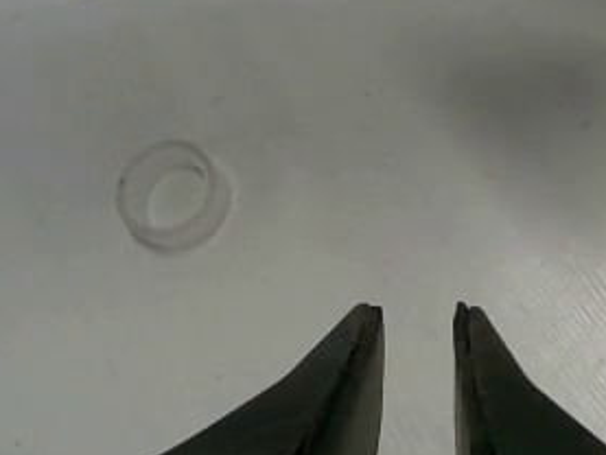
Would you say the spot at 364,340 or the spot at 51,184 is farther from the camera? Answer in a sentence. The spot at 51,184 sits farther back.
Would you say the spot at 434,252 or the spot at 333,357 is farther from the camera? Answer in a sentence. The spot at 434,252 sits farther back.
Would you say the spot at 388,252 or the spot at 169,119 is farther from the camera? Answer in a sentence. The spot at 169,119 sits farther back.
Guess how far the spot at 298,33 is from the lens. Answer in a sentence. It's about 0.457 meters away.
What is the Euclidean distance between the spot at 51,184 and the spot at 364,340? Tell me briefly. Around 0.368 meters.
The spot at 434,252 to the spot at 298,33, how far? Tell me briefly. 0.144 meters or so.
